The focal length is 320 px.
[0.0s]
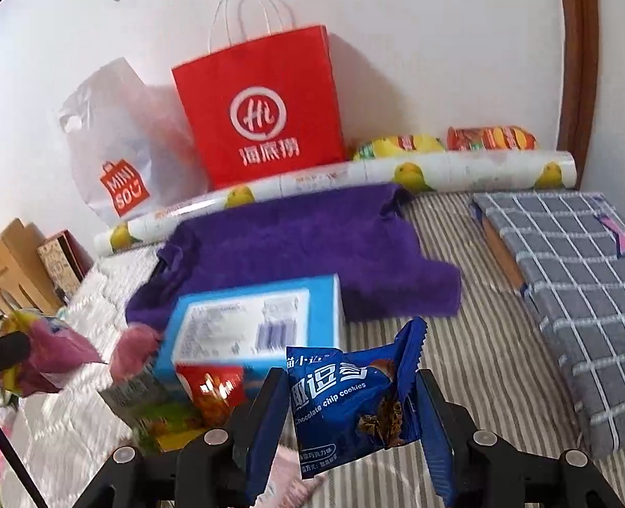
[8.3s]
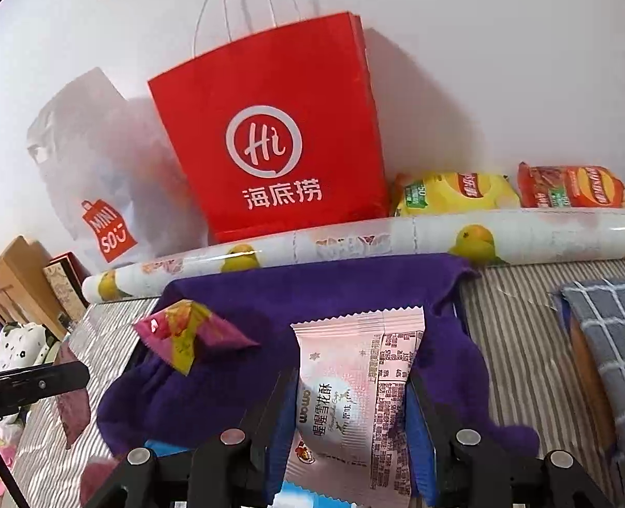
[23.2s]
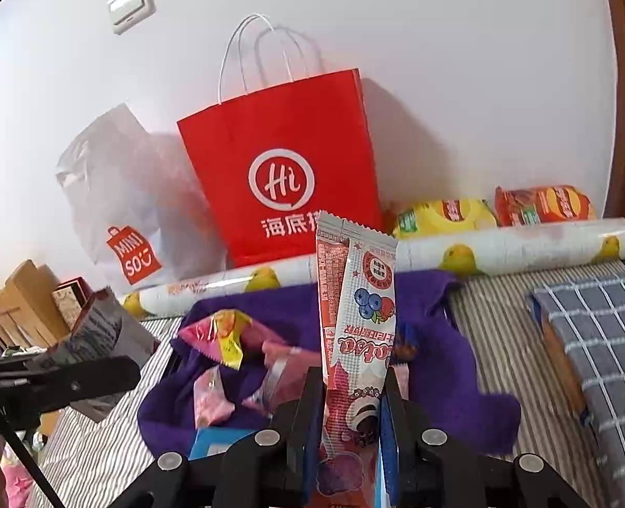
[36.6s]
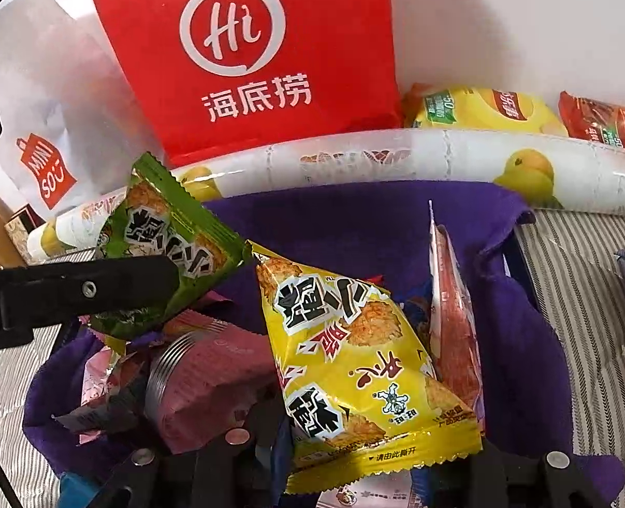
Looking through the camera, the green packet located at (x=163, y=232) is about 0.123 m away.
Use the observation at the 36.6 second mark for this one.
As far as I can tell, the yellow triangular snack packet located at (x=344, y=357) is 0.082 m from the camera.
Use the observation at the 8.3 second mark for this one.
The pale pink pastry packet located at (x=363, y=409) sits 0.101 m from the camera.
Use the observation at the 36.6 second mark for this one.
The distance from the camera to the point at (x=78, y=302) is 0.084 m.
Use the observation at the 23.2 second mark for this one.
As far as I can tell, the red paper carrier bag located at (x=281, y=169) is 0.383 m from the camera.
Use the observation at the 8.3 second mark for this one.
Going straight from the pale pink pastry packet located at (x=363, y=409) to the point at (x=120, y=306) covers 0.470 m.
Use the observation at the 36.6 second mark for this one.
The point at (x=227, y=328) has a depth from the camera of 0.142 m.
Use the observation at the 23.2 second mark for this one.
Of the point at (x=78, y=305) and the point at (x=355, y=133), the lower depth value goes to the point at (x=355, y=133).
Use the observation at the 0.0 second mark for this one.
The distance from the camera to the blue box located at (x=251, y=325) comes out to 0.239 m.
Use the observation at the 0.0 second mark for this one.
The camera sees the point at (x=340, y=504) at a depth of 0.167 m.
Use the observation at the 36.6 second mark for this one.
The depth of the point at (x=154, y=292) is 0.111 m.
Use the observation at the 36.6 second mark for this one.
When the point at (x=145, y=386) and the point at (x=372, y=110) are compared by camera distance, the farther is the point at (x=372, y=110).
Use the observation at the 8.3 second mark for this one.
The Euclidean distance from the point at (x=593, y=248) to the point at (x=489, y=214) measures 0.135 m.
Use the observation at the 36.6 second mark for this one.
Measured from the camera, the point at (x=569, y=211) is 0.204 m away.
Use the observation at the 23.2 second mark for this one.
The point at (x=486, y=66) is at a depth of 0.362 m.
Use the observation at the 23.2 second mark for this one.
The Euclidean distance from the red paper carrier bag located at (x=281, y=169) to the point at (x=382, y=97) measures 0.191 m.
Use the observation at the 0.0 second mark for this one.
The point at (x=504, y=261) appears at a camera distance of 0.307 m.
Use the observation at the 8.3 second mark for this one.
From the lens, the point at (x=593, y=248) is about 0.249 m away.
